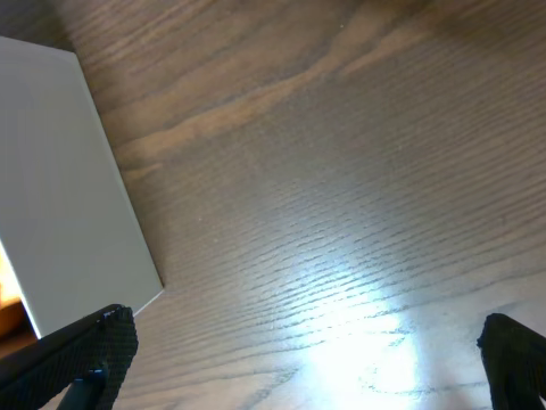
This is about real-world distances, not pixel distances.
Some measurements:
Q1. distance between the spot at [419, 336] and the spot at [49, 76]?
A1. approx. 29.8 centimetres

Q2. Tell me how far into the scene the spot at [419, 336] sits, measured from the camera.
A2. approx. 25.3 centimetres

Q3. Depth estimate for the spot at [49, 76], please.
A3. approx. 24.1 centimetres

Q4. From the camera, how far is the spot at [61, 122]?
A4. approx. 24.2 centimetres

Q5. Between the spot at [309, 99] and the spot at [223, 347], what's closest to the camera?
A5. the spot at [309, 99]

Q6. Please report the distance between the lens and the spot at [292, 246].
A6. approx. 26.1 centimetres

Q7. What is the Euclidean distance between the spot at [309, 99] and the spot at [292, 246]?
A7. approx. 10.0 centimetres

